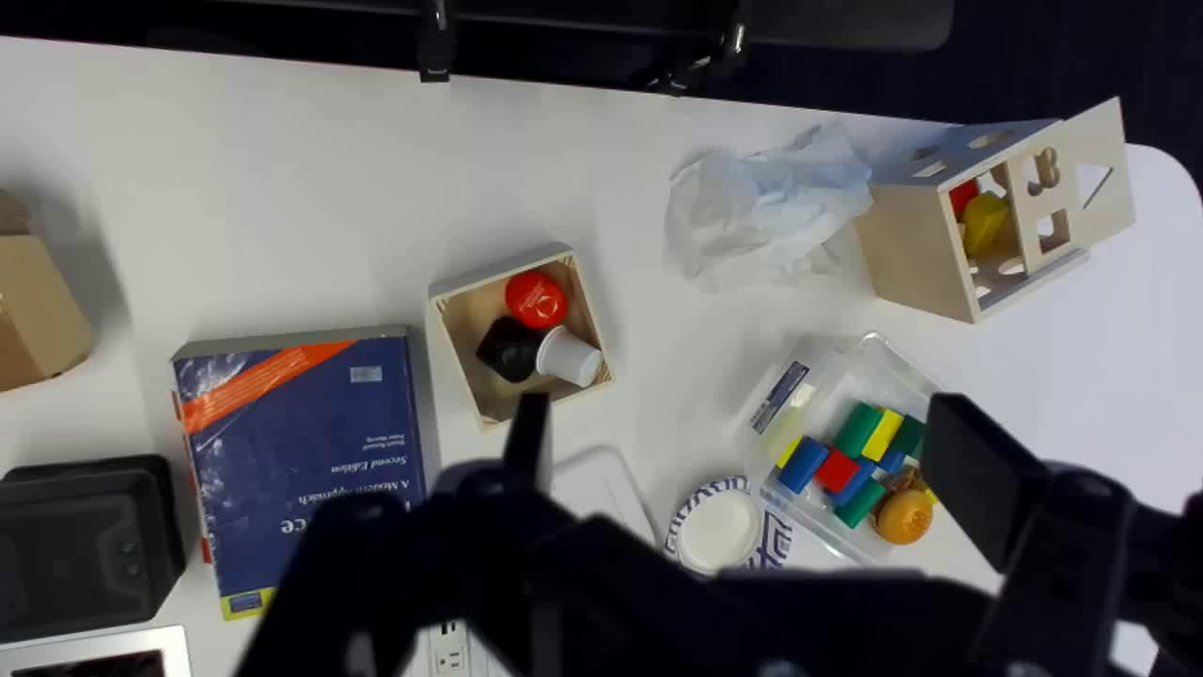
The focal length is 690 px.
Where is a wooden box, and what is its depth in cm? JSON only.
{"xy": [470, 294], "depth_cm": 63.8}
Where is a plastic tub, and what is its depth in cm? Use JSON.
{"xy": [837, 372], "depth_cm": 73.6}
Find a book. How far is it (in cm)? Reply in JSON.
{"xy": [294, 401], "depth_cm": 57.8}
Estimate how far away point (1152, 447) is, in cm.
92.7
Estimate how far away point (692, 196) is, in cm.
66.8
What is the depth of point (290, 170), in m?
0.587
